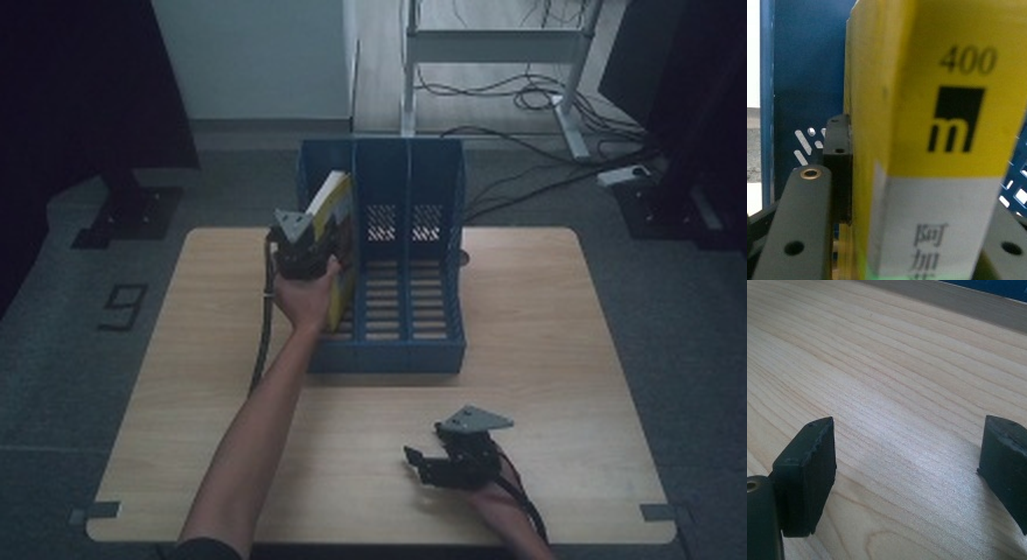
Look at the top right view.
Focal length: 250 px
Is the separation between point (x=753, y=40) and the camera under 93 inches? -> Yep.
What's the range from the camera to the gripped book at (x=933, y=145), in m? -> 0.043 meters.
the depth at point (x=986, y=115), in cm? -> 4.3 centimeters.
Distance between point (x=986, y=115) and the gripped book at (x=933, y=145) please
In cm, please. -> 0.9 centimeters.
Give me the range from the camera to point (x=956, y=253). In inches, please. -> 2.1 inches.
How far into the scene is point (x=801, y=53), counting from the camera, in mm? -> 162 millimeters.
